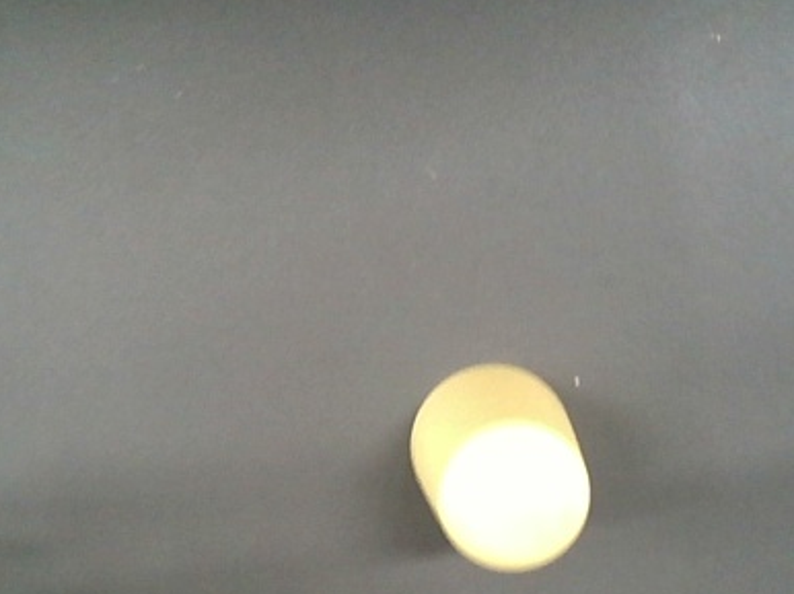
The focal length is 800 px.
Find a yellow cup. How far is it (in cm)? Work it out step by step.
Position in the image: (498, 467)
Endpoints: (427, 500), (576, 436)
Apparent size = √((576 − 427)² + (500 − 436)²) = 162 px
Actual size ≈ 6.2 cm
Depth = focal length × actual size ÷ apparent size = 800 × 6.2 ÷ 162 = 30.6 cm
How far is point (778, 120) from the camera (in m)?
0.353
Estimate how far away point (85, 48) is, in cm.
34.5
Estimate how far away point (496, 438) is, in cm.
29.3
